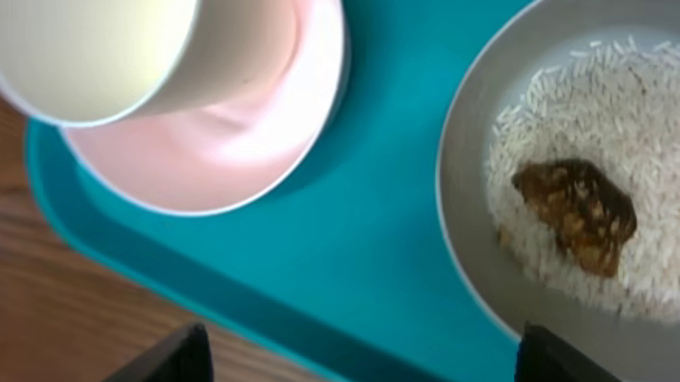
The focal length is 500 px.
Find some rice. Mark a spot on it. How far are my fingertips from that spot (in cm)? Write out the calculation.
Where the fingertips would meet: at (359, 352), depth: about 9.5 cm
Rice: at (642, 110), depth: about 16.2 cm
Forward = object depth - fingertip depth = 16.2 - 9.5 = 6.7 cm
Right of the fingertips: about 9.1 cm
Down from the fingertips: about -5.3 cm
Total distance = sqrt(forward^2 + right^2 + down^2) = sqrt(6.7^2 + 9.1^2 + (-5.3)^2) = 12.5 cm
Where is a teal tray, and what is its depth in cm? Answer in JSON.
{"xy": [315, 269], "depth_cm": 21.9}
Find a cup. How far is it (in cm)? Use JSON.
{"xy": [188, 36], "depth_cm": 12.3}
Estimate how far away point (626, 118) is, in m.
0.163
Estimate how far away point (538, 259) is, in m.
0.171
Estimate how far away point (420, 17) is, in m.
0.195
